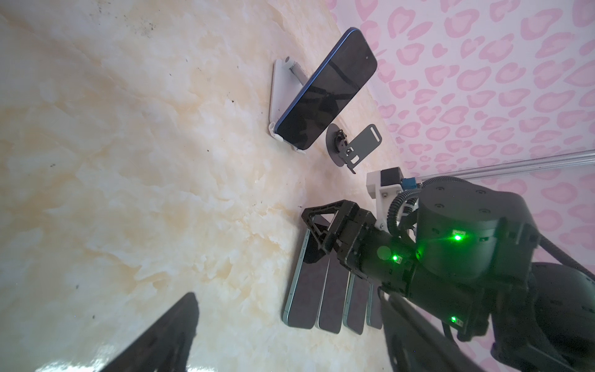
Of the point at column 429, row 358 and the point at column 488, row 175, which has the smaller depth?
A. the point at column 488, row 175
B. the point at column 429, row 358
B
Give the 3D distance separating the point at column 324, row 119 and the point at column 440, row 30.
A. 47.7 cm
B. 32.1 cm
A
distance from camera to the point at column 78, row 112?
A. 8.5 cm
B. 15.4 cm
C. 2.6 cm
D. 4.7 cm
B
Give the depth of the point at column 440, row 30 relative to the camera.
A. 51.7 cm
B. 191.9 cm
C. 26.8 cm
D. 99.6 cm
A
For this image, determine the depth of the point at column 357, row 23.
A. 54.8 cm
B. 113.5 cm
A
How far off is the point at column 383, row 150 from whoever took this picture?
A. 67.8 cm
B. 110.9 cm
A
